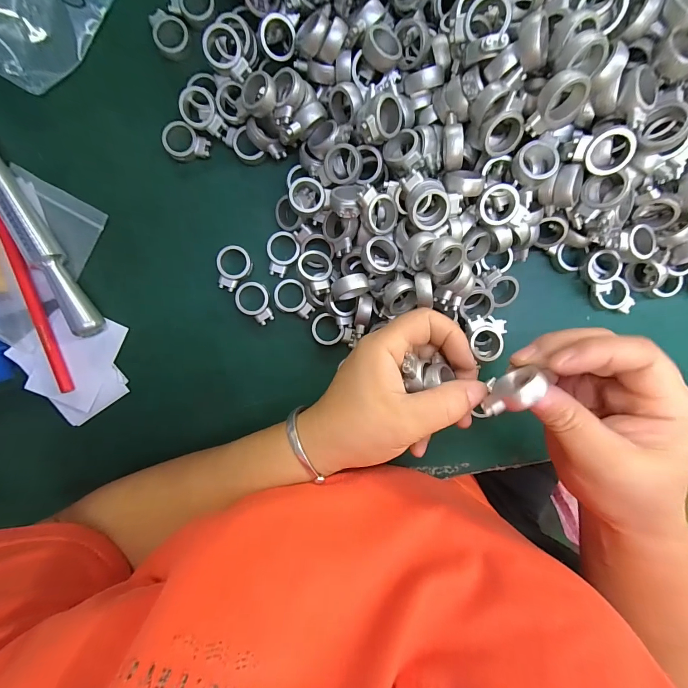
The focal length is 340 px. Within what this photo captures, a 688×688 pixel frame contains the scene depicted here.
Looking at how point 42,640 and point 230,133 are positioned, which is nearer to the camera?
point 42,640

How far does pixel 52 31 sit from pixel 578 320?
451 millimetres

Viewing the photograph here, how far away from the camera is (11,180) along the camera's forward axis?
250 mm

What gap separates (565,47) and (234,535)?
0.303 metres

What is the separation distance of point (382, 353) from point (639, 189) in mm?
222

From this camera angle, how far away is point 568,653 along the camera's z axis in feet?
0.499

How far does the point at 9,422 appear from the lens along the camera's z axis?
0.280 m

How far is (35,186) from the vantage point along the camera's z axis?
260mm

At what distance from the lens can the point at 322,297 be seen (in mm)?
258

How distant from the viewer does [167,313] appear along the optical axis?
268 mm

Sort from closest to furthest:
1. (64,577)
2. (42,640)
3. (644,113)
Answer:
(42,640) < (64,577) < (644,113)

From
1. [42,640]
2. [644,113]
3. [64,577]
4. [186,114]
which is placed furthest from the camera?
[186,114]

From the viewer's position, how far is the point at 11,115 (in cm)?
25.3

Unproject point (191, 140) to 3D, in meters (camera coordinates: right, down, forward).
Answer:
(-0.113, -0.152, 0.253)

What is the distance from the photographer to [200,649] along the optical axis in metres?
0.111

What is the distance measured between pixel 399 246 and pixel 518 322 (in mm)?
119

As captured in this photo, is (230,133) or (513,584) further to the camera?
(230,133)

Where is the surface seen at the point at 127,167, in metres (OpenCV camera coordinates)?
(-0.168, -0.137, 0.264)

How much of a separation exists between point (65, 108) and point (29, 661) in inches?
13.13

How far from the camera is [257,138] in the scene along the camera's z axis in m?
0.246

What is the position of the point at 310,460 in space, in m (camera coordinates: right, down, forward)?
(-0.019, 0.068, 0.198)

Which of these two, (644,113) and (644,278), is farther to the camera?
(644,278)

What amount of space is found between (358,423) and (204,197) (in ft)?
0.697
